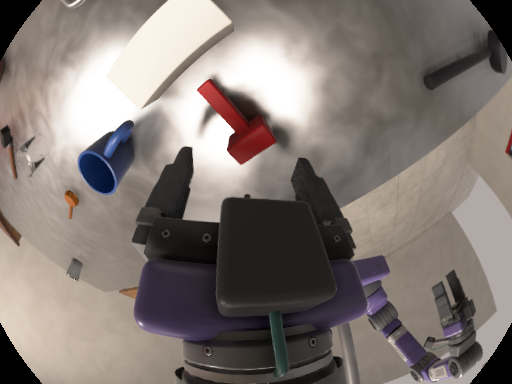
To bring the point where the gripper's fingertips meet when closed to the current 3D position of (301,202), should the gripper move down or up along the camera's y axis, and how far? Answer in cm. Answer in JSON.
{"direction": "down", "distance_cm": 2.9}

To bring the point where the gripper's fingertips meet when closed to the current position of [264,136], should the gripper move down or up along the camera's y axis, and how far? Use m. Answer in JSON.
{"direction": "up", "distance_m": 0.020}

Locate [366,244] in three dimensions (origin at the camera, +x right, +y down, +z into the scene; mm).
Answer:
(1980, 941, 2567)

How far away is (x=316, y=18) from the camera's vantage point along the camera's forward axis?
3.71 inches

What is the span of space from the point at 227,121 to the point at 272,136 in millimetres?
41

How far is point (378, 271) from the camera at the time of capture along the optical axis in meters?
0.495

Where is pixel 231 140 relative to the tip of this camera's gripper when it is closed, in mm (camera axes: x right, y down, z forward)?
(-13, -21, -3)

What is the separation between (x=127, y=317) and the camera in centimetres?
170.3

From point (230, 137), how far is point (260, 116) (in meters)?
0.035

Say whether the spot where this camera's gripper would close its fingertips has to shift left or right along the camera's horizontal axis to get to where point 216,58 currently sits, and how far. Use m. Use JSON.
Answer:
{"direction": "left", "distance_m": 0.026}

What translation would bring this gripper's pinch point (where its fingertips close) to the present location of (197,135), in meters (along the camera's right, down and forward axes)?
(-0.053, -0.035, 0.017)

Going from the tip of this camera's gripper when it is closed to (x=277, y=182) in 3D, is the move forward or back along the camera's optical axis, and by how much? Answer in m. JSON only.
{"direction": "forward", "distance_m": 0.071}

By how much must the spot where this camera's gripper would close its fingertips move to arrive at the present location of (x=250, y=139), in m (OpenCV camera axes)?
(0.005, -0.018, -0.017)

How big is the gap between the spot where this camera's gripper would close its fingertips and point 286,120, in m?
0.066

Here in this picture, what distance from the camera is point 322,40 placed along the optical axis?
0.110 m

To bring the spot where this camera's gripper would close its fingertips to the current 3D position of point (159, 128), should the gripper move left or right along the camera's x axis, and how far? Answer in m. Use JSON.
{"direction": "left", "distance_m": 0.096}

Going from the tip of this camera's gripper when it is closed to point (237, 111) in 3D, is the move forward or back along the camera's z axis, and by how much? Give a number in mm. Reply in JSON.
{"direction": "back", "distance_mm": 19}

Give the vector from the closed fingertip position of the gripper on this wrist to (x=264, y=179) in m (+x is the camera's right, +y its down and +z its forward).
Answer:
(0.021, 0.010, 0.066)

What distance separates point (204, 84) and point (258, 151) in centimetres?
7.4

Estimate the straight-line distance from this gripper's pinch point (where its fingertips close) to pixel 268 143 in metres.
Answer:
0.029
